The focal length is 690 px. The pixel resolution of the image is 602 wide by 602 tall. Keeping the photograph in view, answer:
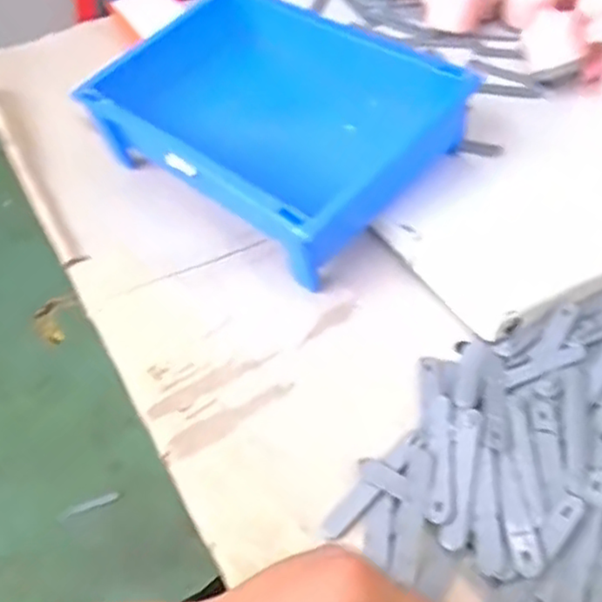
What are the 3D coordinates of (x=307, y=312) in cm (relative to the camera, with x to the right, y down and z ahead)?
(0.5, 0.9, 54.5)

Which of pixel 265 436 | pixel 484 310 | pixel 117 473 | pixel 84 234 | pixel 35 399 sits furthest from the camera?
pixel 35 399

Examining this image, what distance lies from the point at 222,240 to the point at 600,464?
13.78 inches

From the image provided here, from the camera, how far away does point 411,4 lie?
2.673ft

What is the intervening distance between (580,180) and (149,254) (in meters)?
0.383

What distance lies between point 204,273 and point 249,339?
0.300ft

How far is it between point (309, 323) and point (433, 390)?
0.366ft

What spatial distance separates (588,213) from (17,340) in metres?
1.245

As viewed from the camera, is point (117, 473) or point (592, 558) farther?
point (117, 473)

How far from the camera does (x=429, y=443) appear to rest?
1.475 feet

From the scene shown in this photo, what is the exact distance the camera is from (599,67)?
0.689 meters

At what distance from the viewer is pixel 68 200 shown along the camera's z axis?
64.3cm

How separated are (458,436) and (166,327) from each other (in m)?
0.236

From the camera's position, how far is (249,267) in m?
0.584

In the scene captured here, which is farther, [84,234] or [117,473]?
[117,473]

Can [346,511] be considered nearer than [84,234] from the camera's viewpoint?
Yes

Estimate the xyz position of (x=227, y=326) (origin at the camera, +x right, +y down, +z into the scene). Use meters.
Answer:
(-0.057, 0.020, 0.536)

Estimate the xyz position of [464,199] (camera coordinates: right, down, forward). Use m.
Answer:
(0.139, -0.086, 0.587)

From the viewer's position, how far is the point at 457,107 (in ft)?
1.842

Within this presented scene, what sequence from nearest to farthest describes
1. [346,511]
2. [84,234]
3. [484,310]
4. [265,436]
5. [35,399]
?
[346,511] < [265,436] < [484,310] < [84,234] < [35,399]

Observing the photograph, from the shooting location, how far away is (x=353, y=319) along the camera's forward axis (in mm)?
540

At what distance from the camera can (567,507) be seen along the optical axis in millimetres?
405

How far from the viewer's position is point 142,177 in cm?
67.2
